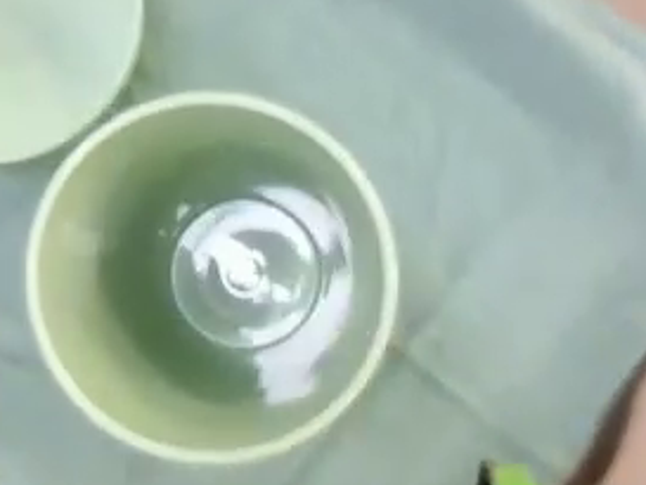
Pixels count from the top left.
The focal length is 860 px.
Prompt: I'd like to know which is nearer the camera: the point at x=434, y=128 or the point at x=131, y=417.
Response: point at x=131, y=417

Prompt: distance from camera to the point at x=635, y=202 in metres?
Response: 0.35

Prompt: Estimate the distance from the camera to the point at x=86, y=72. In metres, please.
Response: 0.32

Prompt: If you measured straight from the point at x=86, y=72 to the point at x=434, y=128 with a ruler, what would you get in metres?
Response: 0.14

